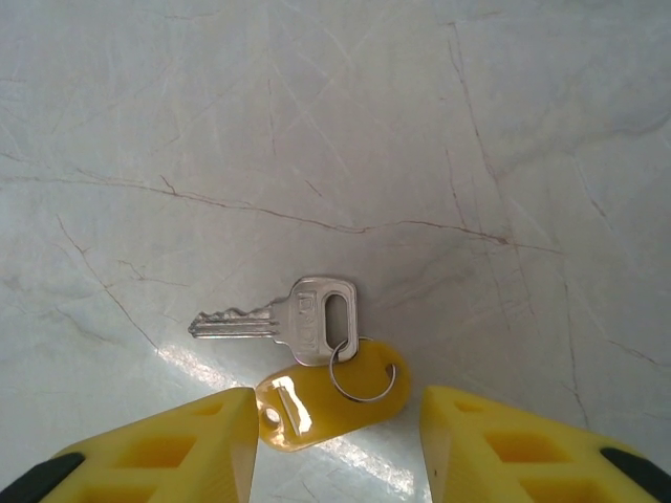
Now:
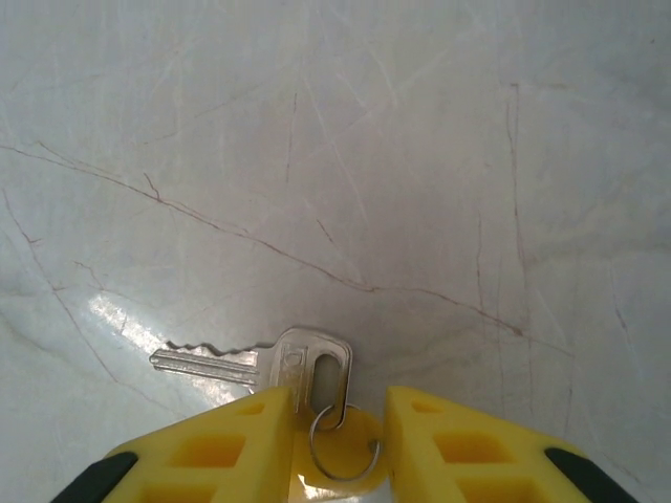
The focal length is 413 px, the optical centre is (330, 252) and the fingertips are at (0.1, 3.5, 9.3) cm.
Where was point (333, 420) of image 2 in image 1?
[348, 352]
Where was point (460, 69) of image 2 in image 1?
[401, 23]
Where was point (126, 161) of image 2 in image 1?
[144, 169]
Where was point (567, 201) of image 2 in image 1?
[522, 112]
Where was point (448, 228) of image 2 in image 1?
[419, 162]
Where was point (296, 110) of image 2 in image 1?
[271, 93]
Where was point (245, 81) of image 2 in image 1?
[226, 79]
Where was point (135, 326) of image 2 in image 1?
[173, 305]
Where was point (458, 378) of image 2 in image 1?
[457, 295]
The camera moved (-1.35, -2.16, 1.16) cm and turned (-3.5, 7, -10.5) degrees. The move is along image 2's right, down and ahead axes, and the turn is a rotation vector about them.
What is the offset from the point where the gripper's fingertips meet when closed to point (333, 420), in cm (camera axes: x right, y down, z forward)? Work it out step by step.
Same point in image 1: (348, 352)
Lens distortion: small
Corrected for the turn = (348, 352) rotated by (3.5, -7, 10.5) degrees = (282, 323)
Disparity in y = 323 - 420 = -97 px
Pixels from centre = 323 - 252 = 71 px
Depth = (focal length · move down - pixels from centre · move ahead) / disparity = (413 · (-2.16) - 71 · 1.16) / (-97) = (-892.08 - 82.36) / (-97) = -974.44 / (-97) = 10.0 cm
Right of the camera = (x - centre x) · depth / focal length = (333 - 330) · 10.0 / 413 = 0.1 cm
Down from the camera = (y - centre y) · depth / focal length = (420 - 252) · 10.0 / 413 = 4.1 cm
Offset = (right, down, depth) - fingertips = (0.1, 4.1, 10.0) - (0.1, 3.5, 9.3) = (0.0, 0.6, 0.7) cm
Between the fingers? yes
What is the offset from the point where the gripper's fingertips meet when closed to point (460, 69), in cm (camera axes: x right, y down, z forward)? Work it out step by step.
Same point in image 1: (401, 23)
Lens distortion: small
Corrected for the turn = (401, 23) rotated by (3.5, -7, 10.5) degrees = (395, 7)
Disparity in x = 395 - 460 = -65 px
Pixels from centre = 395 - 330 = 65 px
Depth = (focal length · move right - pixels from centre · move ahead) / disparity = (413 · (-1.35) - 65 · 1.16) / (-65) = (-557.55 - 75.4) / (-65) = -632.95 / (-65) = 9.7 cm
Right of the camera = (x - centre x) · depth / focal length = (460 - 330) · 9.7 / 413 = 3.1 cm
Down from the camera = (y - centre y) · depth / focal length = (69 - 252) · 9.7 / 413 = -4.3 cm
Offset = (right, down, depth) - fingertips = (3.1, -4.3, 9.7) - (0.1, 3.5, 9.3) = (3.0, -7.8, 0.4) cm
Between the fingers? no
